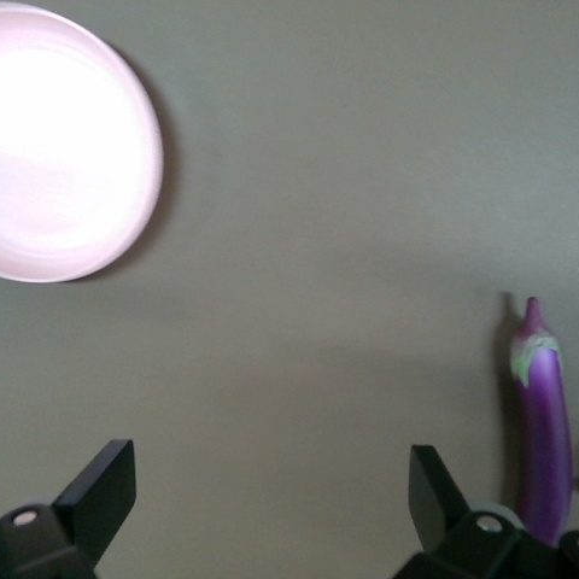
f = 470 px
Prompt: If I rotate the picture 90 degrees clockwise, is the gripper above or below the eggplant?
Response: above

Prompt: Is the eggplant more or less of a hazard to an arm working on the left side of the view than to one on the right?
Response: less

Prompt: Suppose a camera move to centre the pink plate at column 31, row 140 is too small. Which side of centre will the pink plate at column 31, row 140 still be on, right or left?
Response: left

